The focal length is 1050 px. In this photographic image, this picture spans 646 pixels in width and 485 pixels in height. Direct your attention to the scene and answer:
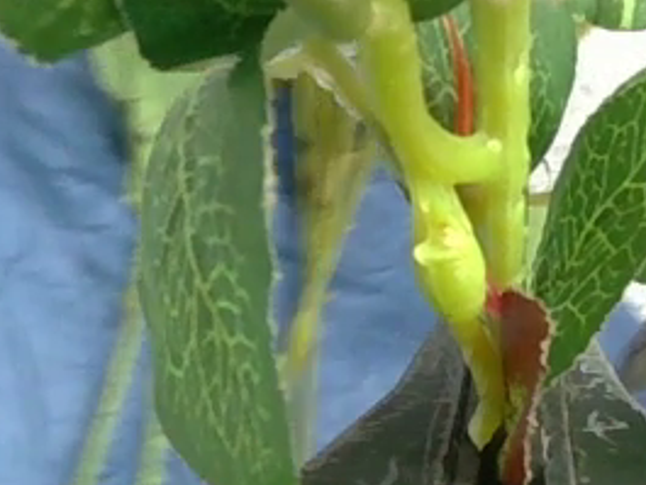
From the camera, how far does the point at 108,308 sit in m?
0.508

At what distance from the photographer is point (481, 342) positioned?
10.2cm

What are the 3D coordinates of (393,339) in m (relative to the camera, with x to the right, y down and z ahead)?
(0.038, 0.050, 0.546)

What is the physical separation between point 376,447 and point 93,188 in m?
0.455

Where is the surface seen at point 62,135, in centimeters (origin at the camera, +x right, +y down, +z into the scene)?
(-12.2, -5.2, 53.8)

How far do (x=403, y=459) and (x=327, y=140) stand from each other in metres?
0.484

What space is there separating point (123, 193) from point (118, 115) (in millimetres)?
39

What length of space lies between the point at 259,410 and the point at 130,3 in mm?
34

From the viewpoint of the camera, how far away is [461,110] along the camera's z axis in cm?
9.0

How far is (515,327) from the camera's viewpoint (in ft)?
0.329

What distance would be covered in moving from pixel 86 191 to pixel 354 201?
0.432 ft

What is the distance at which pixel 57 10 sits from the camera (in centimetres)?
8.4

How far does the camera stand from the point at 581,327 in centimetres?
11.1

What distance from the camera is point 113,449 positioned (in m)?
0.478

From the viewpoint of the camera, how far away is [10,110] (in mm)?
521

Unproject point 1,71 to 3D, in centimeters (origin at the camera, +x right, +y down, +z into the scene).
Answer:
(-15.0, -8.2, 53.6)

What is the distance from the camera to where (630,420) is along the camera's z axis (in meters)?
0.095

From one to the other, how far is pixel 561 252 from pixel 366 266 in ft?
1.498
